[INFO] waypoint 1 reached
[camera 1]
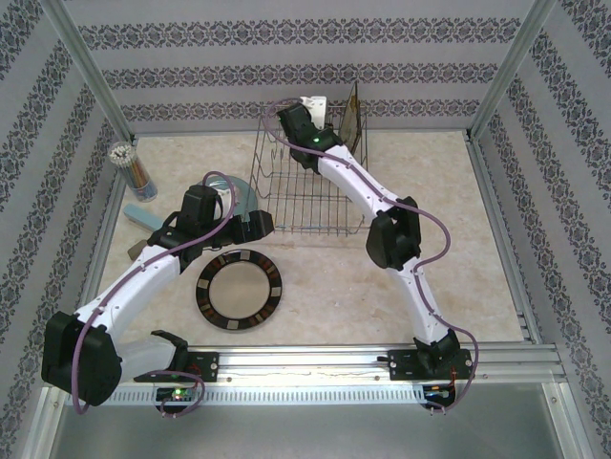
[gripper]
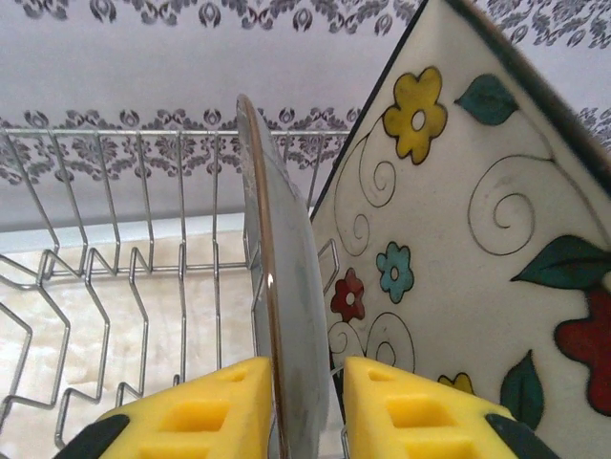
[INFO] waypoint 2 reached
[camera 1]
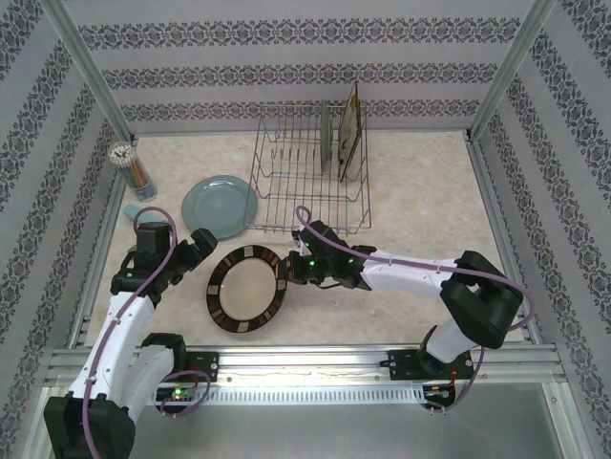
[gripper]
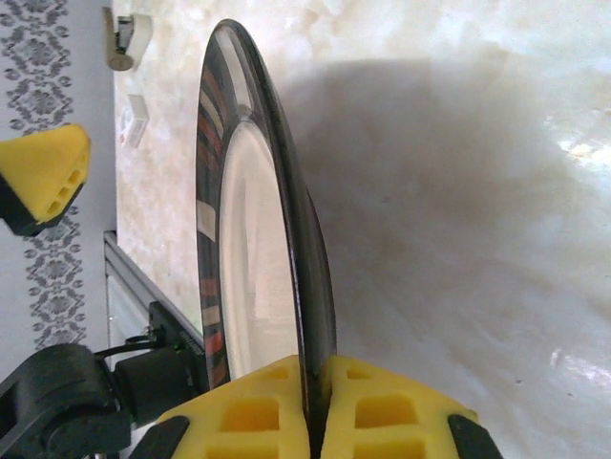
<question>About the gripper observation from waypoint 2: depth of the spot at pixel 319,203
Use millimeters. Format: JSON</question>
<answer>{"value_mm": 214}</answer>
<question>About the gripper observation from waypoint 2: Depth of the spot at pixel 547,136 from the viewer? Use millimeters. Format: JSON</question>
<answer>{"value_mm": 127}</answer>
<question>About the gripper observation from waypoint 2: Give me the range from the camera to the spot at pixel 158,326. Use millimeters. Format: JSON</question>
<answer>{"value_mm": 415}</answer>
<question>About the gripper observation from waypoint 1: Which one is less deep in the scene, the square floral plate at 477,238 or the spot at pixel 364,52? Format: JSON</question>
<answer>{"value": "square floral plate at 477,238"}</answer>
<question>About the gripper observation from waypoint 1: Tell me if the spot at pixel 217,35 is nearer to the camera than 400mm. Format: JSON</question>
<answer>{"value": true}</answer>
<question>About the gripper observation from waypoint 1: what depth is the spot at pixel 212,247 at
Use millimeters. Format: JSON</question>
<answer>{"value_mm": 343}</answer>
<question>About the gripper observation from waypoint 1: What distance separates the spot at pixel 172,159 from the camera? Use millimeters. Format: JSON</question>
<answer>{"value_mm": 317}</answer>
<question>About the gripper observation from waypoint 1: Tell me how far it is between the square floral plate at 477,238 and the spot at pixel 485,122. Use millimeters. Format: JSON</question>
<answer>{"value_mm": 49}</answer>
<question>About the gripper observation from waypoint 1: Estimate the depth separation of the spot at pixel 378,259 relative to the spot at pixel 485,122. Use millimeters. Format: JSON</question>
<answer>{"value_mm": 82}</answer>
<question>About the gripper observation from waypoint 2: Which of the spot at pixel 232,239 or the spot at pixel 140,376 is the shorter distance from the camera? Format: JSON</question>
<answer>{"value": "spot at pixel 232,239"}</answer>
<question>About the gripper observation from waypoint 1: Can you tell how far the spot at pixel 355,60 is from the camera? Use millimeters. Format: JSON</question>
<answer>{"value_mm": 280}</answer>
